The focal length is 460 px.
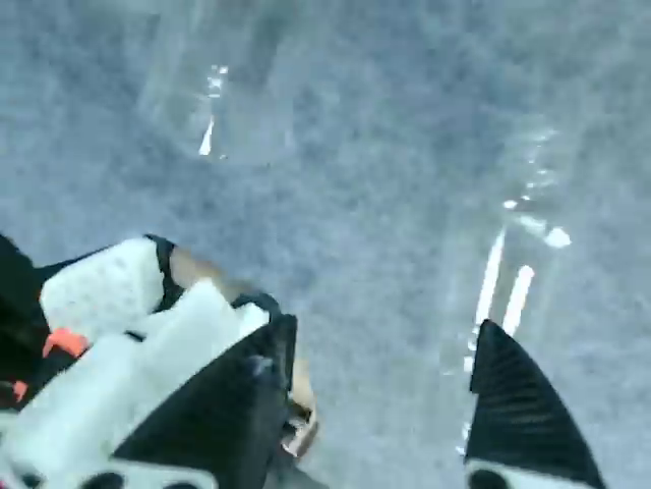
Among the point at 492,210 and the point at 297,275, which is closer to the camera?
the point at 492,210

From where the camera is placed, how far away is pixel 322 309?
0.627 feet

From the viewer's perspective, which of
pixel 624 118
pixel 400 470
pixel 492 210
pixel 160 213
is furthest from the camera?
pixel 400 470

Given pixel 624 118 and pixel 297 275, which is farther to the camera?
pixel 297 275

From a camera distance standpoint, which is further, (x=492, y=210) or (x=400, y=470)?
(x=400, y=470)

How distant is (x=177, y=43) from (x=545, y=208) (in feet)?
0.437

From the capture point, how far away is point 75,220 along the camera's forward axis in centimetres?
18.6

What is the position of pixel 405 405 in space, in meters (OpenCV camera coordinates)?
(0.030, 0.073, 0.209)

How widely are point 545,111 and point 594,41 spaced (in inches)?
0.87

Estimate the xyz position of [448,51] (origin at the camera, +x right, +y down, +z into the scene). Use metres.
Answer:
(0.033, -0.058, 0.138)

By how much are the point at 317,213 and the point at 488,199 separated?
0.061m

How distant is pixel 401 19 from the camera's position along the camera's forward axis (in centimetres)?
13.6

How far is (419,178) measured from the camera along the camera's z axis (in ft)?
0.519

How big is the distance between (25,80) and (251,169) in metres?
0.085

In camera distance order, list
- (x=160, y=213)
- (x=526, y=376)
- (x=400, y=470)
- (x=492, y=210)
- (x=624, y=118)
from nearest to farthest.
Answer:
(x=526, y=376) < (x=624, y=118) < (x=492, y=210) < (x=160, y=213) < (x=400, y=470)

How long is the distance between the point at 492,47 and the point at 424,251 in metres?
0.071

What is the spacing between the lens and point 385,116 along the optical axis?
0.492 ft

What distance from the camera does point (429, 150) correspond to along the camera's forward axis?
15.3 centimetres

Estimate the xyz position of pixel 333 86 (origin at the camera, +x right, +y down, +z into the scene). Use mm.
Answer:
(-2, -51, 148)

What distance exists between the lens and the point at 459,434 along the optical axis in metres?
0.213

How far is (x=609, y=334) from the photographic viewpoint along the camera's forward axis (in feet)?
0.573

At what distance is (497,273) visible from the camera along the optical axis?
6.71 inches

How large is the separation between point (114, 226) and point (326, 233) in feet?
0.282
